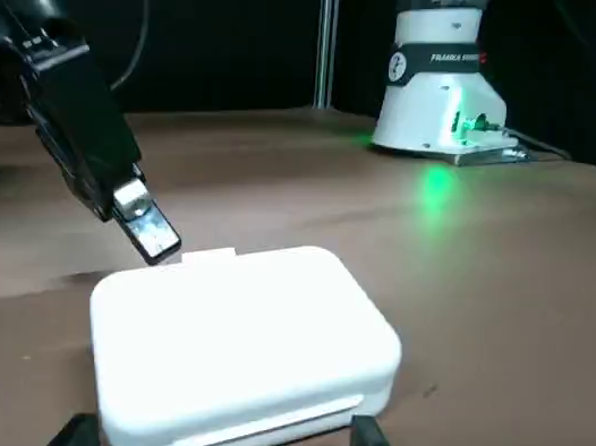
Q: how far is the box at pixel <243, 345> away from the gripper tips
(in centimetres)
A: 2.8cm.
